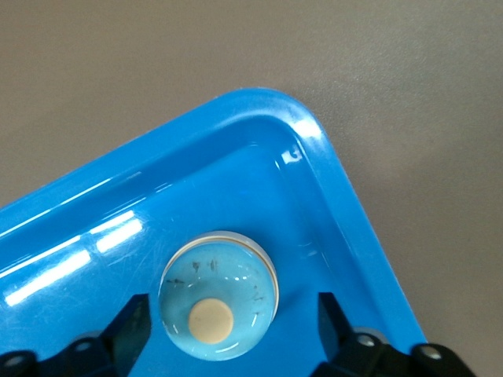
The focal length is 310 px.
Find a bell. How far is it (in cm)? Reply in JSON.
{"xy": [218, 294], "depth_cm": 13.6}
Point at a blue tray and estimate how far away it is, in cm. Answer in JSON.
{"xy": [330, 181], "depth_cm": 14.2}
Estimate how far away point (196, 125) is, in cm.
14.1
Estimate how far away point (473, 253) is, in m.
0.174
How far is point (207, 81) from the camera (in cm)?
17.2
